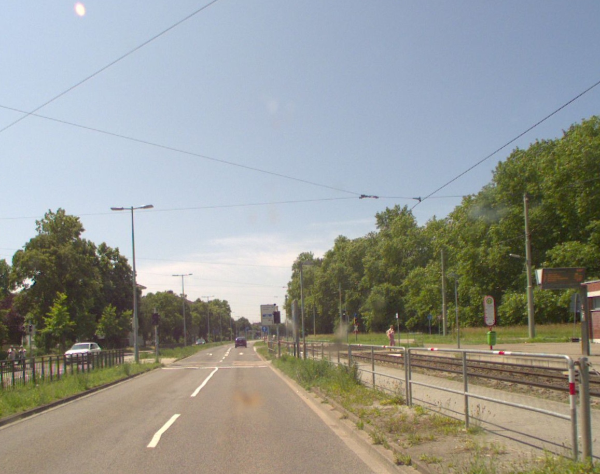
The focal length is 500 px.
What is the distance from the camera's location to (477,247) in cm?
7249

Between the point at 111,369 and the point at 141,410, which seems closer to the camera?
the point at 141,410

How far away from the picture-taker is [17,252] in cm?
5092

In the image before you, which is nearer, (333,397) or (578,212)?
(333,397)

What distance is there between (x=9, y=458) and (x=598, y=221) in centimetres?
6019

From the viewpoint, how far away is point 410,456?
5.14 meters

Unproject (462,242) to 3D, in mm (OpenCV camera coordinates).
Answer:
(22001, 1277, 74419)

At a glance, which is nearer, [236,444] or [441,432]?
[441,432]

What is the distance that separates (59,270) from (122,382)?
40.0 meters

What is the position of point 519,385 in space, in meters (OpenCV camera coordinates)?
(5.48, 3.73, 13.05)

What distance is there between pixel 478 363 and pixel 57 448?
18727 mm

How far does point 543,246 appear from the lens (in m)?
64.5

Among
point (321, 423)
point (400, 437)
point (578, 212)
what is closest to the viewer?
point (400, 437)

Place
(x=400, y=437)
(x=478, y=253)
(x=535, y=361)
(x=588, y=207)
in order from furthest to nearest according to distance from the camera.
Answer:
(x=478, y=253), (x=588, y=207), (x=535, y=361), (x=400, y=437)

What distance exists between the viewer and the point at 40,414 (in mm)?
9219

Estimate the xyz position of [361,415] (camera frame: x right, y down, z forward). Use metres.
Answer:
(0.93, 2.70, 7.58)

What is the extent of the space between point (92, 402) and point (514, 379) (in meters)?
10.7

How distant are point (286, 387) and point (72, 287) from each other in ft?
206

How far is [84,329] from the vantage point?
51.5 metres

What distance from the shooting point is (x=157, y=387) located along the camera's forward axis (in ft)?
47.2

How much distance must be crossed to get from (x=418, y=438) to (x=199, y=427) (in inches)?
146

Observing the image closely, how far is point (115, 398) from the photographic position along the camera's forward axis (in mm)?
11895

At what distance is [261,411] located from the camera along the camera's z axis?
31.5 feet
